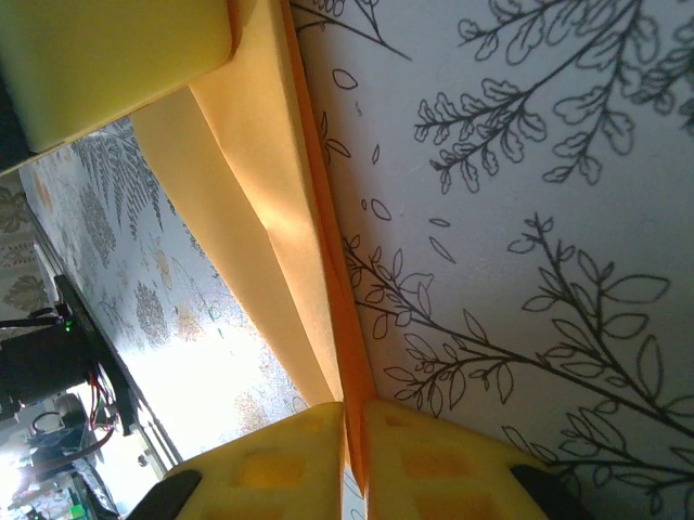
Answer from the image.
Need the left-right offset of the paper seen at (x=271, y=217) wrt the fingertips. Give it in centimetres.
1.9 cm left.
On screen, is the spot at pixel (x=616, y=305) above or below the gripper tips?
Above.
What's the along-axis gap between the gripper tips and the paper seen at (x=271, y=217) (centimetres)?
2.1 cm.
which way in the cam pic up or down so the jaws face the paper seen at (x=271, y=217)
Up.
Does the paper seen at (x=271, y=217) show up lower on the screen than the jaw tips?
No.
